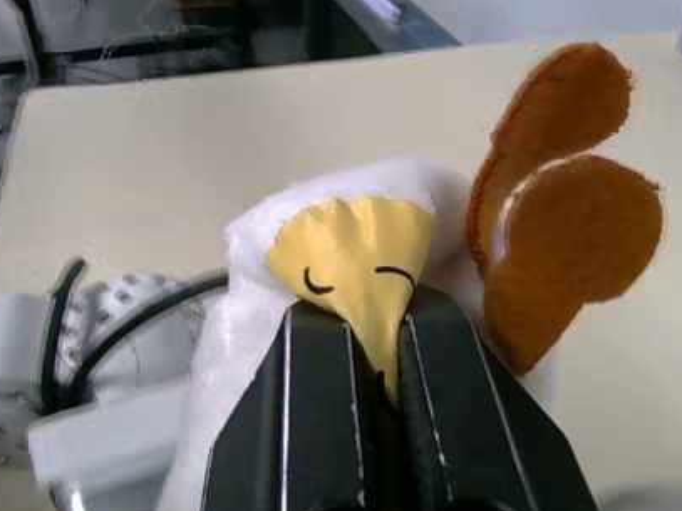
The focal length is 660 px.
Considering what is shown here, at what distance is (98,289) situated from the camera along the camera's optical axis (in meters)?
0.246

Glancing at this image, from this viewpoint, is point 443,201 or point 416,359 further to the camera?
point 443,201

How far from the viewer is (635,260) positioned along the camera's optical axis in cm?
8.0

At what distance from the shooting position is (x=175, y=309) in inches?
8.92

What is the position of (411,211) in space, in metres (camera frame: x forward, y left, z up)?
(0.090, -0.009, 0.006)

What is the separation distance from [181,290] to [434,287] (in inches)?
5.94

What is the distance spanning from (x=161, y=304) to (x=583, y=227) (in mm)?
169

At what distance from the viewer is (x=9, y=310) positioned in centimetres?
23.7

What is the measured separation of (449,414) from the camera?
0.065m

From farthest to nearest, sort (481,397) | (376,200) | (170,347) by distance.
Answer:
(170,347) → (376,200) → (481,397)

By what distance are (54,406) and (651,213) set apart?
20.0 cm

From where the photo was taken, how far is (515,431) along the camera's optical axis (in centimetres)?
6.5

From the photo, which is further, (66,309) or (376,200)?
(66,309)

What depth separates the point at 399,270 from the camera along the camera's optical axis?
0.083m

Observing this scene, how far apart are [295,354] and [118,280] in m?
0.195

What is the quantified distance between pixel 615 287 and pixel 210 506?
0.172ft

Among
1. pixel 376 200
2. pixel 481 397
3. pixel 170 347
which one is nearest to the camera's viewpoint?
pixel 481 397

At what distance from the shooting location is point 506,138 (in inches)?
3.32

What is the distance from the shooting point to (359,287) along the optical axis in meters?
0.082

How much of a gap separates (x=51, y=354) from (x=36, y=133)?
1.250ft

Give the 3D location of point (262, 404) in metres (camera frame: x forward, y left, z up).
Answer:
(0.067, 0.008, -0.015)

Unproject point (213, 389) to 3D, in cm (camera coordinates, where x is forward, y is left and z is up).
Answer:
(9.7, 1.9, -2.0)

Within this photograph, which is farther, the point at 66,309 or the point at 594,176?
the point at 66,309
